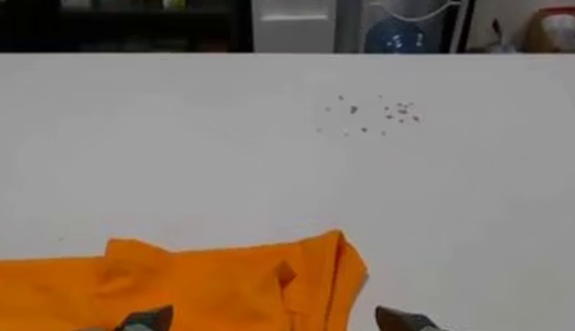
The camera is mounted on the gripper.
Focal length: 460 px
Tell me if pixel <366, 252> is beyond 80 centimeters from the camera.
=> nope
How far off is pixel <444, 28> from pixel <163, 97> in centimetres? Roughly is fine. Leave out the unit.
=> 140
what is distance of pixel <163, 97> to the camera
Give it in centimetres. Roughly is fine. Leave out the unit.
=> 58
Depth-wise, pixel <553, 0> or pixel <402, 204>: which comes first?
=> pixel <402, 204>
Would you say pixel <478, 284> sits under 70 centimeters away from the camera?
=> yep
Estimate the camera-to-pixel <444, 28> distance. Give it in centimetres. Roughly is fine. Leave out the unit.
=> 172
